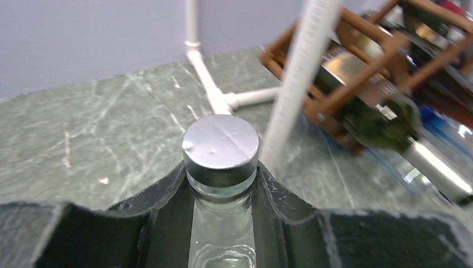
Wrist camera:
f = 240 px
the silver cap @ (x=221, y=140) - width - 3cm
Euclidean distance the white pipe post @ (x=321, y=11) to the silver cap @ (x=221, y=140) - 13cm
